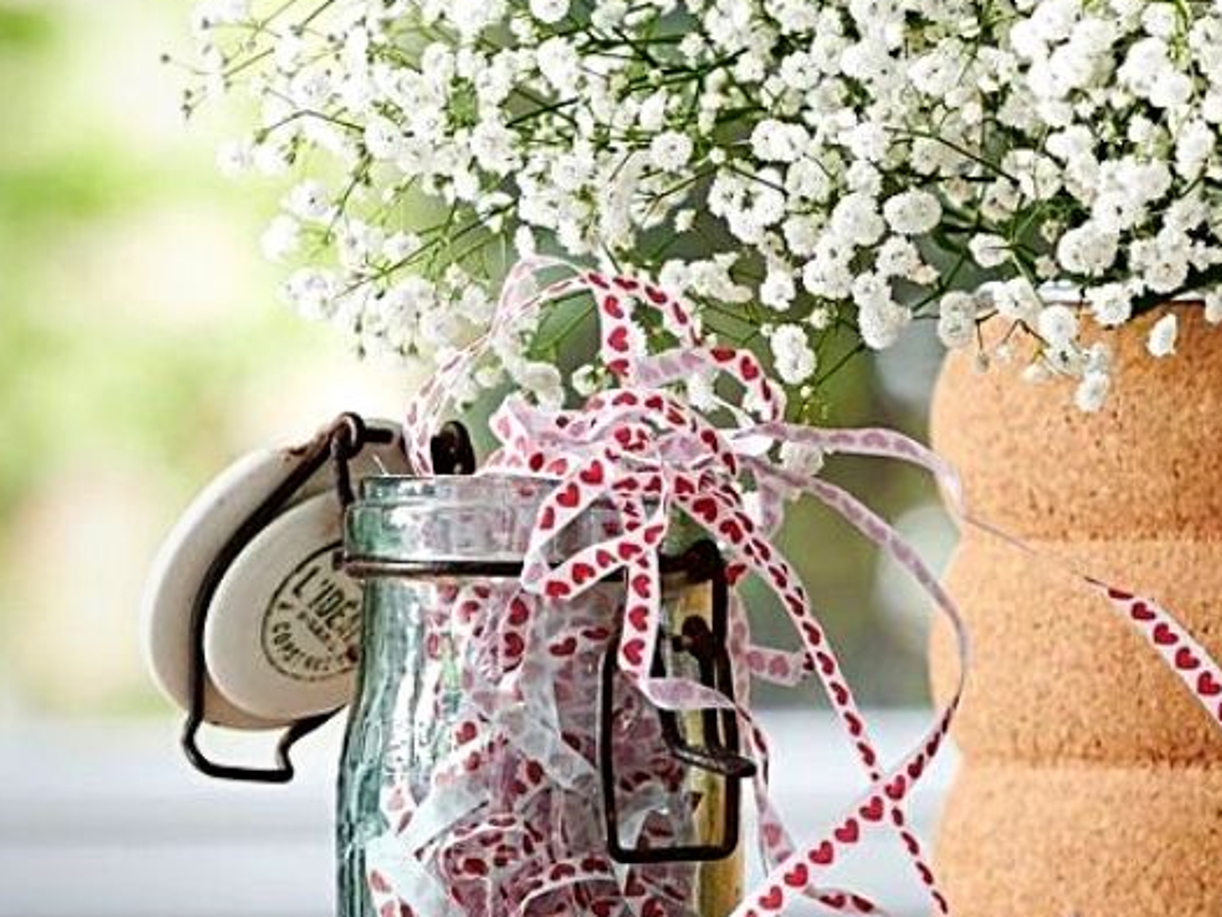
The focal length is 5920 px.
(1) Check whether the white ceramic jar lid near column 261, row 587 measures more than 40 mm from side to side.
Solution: Yes.
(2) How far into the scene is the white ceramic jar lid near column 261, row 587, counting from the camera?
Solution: Approximately 126.9 cm.
